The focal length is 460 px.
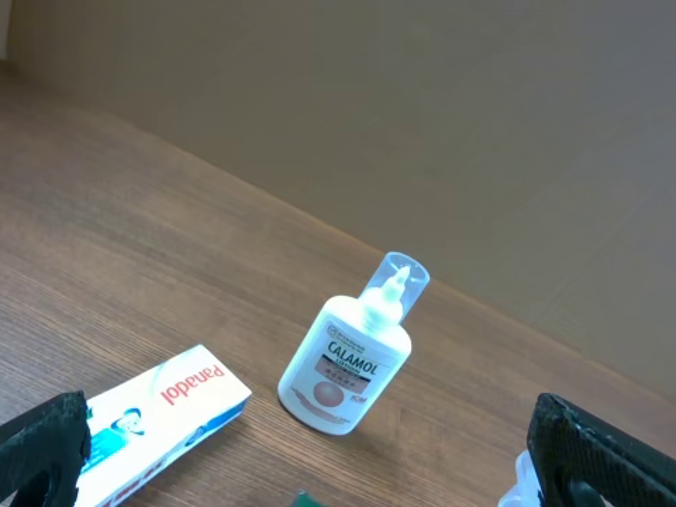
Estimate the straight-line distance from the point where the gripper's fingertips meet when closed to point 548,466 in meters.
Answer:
0.048

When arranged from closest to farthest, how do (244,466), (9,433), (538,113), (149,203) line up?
(9,433) → (244,466) → (149,203) → (538,113)

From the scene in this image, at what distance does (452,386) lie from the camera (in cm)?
44.4

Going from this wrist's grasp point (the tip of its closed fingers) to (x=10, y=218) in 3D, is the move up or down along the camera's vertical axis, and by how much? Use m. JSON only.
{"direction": "up", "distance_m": 0.062}

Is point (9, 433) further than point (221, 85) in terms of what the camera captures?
No

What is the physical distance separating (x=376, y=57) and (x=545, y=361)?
0.426 metres

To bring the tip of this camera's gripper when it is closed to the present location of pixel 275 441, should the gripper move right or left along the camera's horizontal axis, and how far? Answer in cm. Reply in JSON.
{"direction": "left", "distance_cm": 3.5}

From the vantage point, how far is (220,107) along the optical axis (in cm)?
59.0

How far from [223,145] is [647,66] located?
498mm

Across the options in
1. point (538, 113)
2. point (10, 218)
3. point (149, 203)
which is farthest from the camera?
point (538, 113)

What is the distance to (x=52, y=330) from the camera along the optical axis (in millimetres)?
287

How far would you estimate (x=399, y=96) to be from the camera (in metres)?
0.549

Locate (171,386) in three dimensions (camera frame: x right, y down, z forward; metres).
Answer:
(-0.097, 0.077, 0.259)

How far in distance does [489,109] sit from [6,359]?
0.520 metres

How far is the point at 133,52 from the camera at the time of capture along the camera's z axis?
1.894 feet

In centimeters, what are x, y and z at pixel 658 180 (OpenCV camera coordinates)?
(36.8, -8.4, 54.3)

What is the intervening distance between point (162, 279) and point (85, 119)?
32.0cm

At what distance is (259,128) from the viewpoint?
593 millimetres

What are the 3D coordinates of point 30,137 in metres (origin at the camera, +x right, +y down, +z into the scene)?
(-0.331, -0.125, 0.471)

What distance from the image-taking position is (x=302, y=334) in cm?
40.6

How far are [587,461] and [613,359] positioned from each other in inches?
26.71

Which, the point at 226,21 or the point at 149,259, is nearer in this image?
the point at 149,259

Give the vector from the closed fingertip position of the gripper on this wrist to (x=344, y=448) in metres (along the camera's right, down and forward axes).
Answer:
(0.010, 0.103, 0.225)

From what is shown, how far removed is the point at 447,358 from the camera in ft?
1.590

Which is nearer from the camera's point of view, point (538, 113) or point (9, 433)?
point (9, 433)

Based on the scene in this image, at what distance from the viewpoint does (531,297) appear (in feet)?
2.077

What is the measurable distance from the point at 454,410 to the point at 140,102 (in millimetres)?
543
